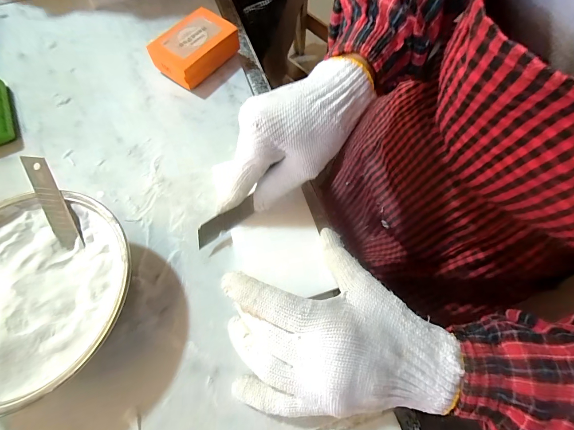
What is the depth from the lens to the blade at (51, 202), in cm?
22.6
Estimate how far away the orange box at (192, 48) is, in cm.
34.5
